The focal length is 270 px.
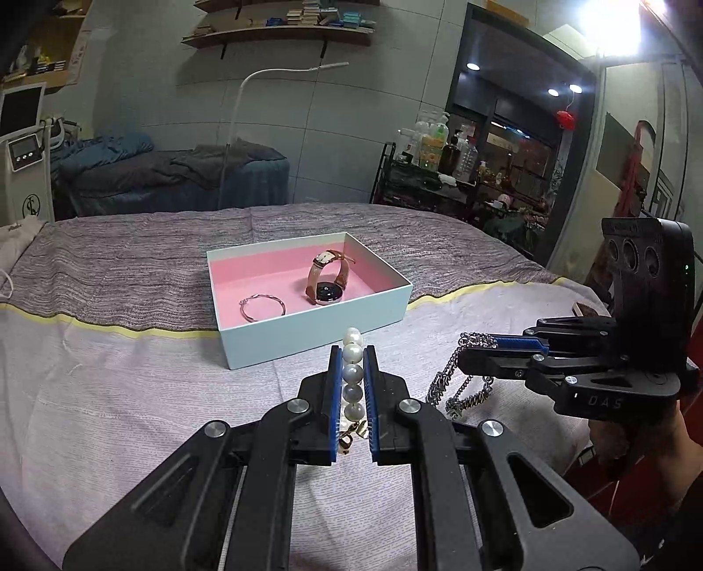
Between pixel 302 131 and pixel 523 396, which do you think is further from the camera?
pixel 302 131

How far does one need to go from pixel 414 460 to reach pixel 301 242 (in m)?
0.321

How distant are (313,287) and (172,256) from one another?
0.243 metres

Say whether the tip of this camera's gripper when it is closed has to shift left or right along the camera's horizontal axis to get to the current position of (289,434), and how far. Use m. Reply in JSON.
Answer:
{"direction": "left", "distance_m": 0.017}

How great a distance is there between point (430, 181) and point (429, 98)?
719 mm

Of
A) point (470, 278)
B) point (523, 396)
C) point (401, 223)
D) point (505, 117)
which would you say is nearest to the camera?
point (523, 396)

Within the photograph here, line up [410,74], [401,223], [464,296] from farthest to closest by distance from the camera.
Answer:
[410,74] → [401,223] → [464,296]

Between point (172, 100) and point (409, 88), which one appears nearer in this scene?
point (409, 88)

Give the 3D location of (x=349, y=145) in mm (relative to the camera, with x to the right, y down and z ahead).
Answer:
(-4, -770, 1374)

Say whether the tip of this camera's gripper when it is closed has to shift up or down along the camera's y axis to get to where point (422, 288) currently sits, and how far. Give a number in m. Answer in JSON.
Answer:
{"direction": "up", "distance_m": 0.028}

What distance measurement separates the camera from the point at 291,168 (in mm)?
1468

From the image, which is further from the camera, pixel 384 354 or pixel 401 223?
pixel 401 223

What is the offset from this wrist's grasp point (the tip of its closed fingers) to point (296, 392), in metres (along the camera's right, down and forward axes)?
(-0.045, 0.055, 0.078)

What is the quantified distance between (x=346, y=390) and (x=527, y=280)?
52.2 cm

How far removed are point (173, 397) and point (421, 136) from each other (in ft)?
3.334

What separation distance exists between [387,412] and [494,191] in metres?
4.556

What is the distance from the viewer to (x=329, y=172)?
4.801ft

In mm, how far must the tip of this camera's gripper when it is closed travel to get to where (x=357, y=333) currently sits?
11

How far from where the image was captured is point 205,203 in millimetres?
889

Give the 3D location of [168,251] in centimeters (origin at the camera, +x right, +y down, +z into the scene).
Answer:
(-29.3, -5.1, 36.1)

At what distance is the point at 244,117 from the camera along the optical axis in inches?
52.23

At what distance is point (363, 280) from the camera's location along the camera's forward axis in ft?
1.206

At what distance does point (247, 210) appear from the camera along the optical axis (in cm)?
55.6

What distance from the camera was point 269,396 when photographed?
199 millimetres

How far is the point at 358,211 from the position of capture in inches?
24.03

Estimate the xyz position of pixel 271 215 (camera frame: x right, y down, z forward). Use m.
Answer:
(-0.166, -0.144, 0.540)

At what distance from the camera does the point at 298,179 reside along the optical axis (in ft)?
4.918
